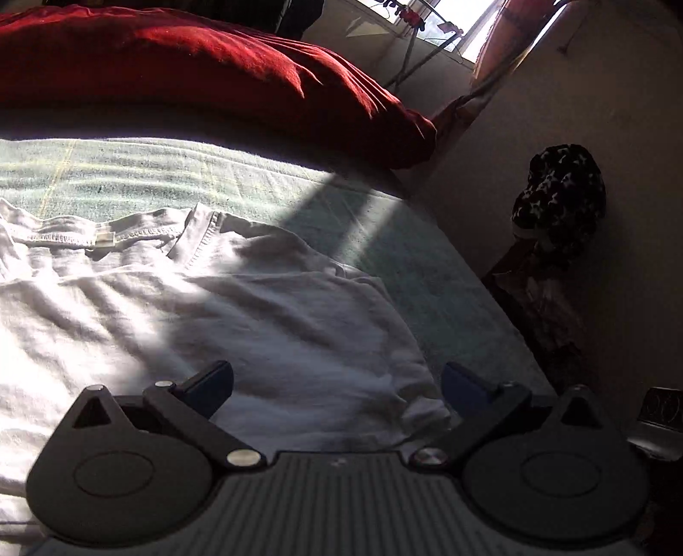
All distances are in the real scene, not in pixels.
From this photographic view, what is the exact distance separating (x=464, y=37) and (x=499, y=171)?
1.069 m

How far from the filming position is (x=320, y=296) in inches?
9.57

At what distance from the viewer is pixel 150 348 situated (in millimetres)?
143

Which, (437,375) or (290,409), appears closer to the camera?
(290,409)

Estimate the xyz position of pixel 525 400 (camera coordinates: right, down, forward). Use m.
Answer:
(0.054, 0.035, 0.077)

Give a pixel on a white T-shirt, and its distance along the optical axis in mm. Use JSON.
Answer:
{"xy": [221, 325], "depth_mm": 178}

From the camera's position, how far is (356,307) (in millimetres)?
260

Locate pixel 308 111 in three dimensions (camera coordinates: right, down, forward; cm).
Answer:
(-5.3, -27.4, 47.6)

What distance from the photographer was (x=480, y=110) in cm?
144.2

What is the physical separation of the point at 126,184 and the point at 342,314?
0.714 feet

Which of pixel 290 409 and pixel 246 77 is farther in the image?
pixel 246 77

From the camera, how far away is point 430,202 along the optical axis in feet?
5.503

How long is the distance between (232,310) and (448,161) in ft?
5.551

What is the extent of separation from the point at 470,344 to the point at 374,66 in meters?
2.553

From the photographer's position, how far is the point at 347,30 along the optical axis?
72.66 inches

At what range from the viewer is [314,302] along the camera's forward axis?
235mm

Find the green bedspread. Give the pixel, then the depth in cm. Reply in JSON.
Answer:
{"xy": [170, 171], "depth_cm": 26.8}

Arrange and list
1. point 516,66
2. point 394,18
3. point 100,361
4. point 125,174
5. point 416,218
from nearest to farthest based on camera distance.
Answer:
point 100,361, point 125,174, point 416,218, point 516,66, point 394,18

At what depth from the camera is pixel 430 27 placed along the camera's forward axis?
1710 mm
